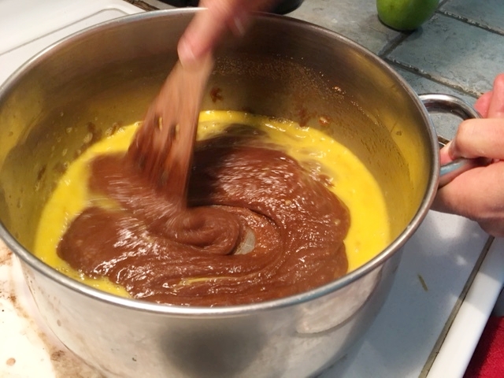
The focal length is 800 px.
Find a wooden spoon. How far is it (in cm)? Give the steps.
Location: (172, 127)
Endpoints: (157, 184), (209, 53)
Size in the image = sqrt((209 - 157)^2 + (184 - 53)^2) = 141 px
Physical size ≈ 8.6 cm
Distance = focal length * physical size / size in the image = 800 * 8.6 / 141 = 48.8 cm
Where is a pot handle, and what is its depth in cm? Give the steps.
Location: (465, 115)
Endpoints: (446, 94), (459, 174)
Size in the image = sqrt((459 - 446)^2 + (174 - 94)^2) = 81 px
Physical size ≈ 4.5 cm
Distance = focal length * physical size / size in the image = 800 * 4.5 / 81 = 44.4 cm
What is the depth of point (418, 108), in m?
0.442
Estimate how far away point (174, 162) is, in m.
0.485
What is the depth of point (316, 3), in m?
0.666
